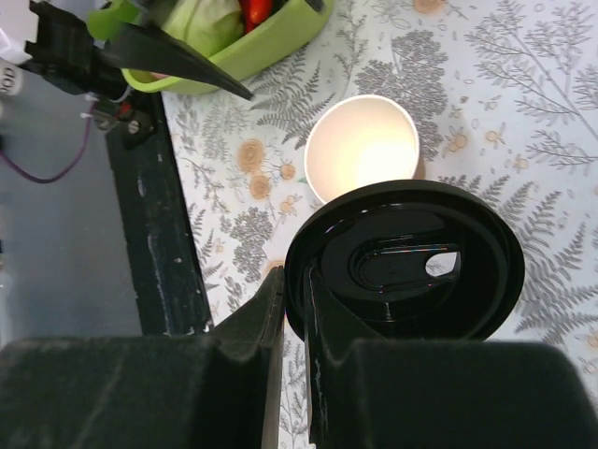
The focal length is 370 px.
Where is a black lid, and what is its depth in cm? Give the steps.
Position in the image: (370, 242)
Endpoints: (286, 259), (522, 259)
Size in pixels = 522 − 286 = 236 px
True size ≈ 8.5 cm
Depth = focal length × true size / size in pixels = 370 × 8.5 / 236 = 13.3 cm
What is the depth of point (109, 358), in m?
0.033
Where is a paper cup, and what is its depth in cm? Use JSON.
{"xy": [364, 142], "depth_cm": 34.2}
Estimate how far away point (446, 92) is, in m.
0.327
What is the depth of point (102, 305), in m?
0.556
